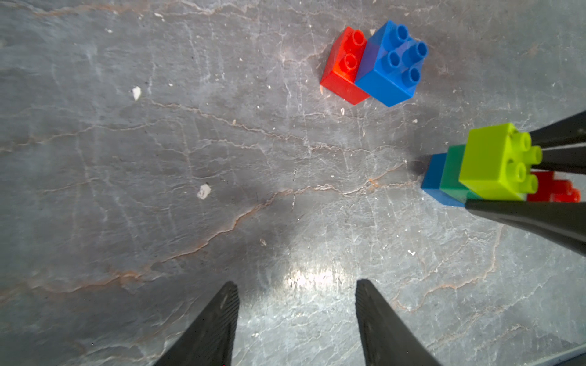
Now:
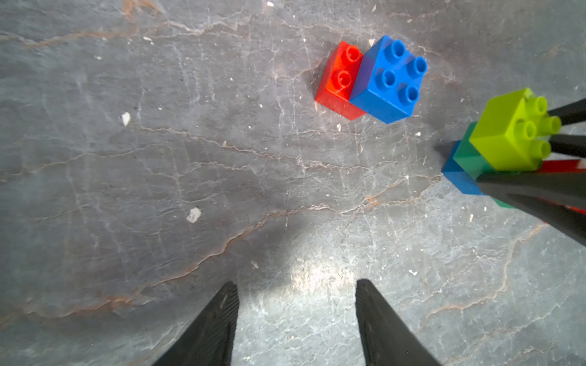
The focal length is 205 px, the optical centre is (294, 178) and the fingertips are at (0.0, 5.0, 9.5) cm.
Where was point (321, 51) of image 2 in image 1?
[326, 37]
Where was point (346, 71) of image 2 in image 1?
[352, 54]
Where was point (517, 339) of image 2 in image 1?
[505, 317]
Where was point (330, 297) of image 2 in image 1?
[334, 275]
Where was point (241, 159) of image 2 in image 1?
[250, 138]
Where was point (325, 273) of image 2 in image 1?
[330, 251]
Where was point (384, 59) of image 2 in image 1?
[388, 42]
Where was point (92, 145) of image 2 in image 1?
[102, 117]
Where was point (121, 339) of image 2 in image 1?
[131, 315]
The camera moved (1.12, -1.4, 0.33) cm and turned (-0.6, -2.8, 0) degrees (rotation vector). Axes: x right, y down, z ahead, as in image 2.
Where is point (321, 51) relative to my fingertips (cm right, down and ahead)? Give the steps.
In image 1: (326, 37)
Lens distortion: small
With the camera's turn undone = (326, 37) rotated by (0.6, 2.8, 0) degrees = (337, 33)
Shift in y = 33 - 51 = -18 px
Pixels from centre = 33 - 178 = -145 px
Depth = (focal length × move down - pixels from centre × move ahead) / shift = (205 × (-1.4) - (-145) × 0.33) / (-18) = (-287 - (-47.85)) / (-18) = -239.15 / (-18) = 13.3 cm
Right of the camera ≈ 1.7 cm
Down from the camera ≈ -7.7 cm
From the fingertips = (right, down, depth) - fingertips = (1.7, -7.7, 13.3) - (0.0, 5.0, 9.5) = (1.7, -12.7, 3.8) cm
Between the fingers? no
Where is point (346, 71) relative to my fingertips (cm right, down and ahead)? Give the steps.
In image 1: (352, 54)
Lens distortion: small
With the camera's turn undone = (352, 54) rotated by (0.6, 2.8, 0) degrees = (363, 49)
Shift in y = 49 - 71 = -22 px
Pixels from centre = 49 - 178 = -129 px
Depth = (focal length × move down - pixels from centre × move ahead) / shift = (205 × (-1.4) - (-129) × 0.33) / (-22) = (-287 - (-42.57)) / (-22) = -244.43 / (-22) = 11.1 cm
Right of the camera ≈ 2.8 cm
Down from the camera ≈ -5.4 cm
From the fingertips = (right, down, depth) - fingertips = (2.8, -5.4, 11.1) - (0.0, 5.0, 9.5) = (2.8, -10.4, 1.6) cm
Between the fingers? no
